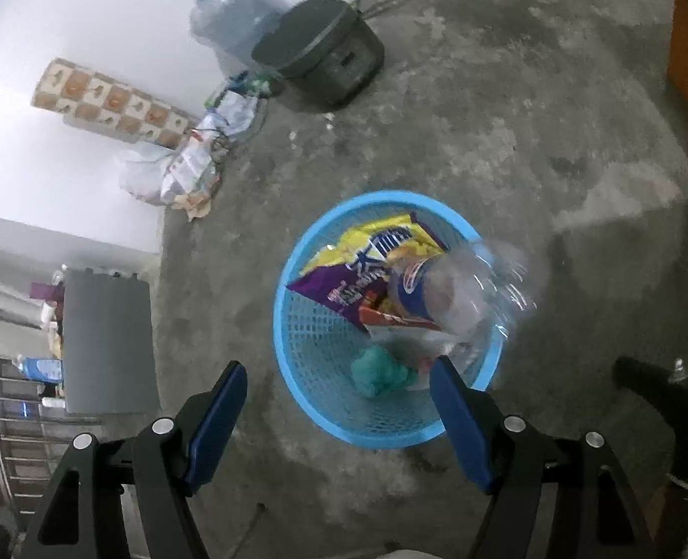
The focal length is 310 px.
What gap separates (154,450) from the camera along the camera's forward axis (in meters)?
0.06

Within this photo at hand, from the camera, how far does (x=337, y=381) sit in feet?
1.18

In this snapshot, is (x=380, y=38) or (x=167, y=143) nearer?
(x=380, y=38)

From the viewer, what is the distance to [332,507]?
503 mm

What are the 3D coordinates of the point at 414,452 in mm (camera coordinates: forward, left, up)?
(439, -118, -284)

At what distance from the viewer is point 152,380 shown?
1.00 metres

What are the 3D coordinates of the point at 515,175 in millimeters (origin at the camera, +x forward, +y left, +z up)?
(410, -271, 166)

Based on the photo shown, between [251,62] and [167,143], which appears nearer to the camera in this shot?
[251,62]

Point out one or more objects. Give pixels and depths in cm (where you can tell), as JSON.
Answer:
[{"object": "snack bag", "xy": [364, 262], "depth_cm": 32.1}, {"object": "green bag", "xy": [379, 372], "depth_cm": 35.2}, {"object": "bottle", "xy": [459, 290]}]

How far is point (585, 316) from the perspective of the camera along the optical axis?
1.075 ft

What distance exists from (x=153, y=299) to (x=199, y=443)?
129.2 cm

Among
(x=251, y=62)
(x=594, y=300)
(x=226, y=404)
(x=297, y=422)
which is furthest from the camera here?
(x=251, y=62)

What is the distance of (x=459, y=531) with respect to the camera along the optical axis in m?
0.36

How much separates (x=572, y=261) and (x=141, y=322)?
1.38m

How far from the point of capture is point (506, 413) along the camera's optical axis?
1.215 feet

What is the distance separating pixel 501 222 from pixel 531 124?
0.635 ft

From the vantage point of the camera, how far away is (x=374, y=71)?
1.957 ft

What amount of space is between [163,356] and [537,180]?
1236 mm
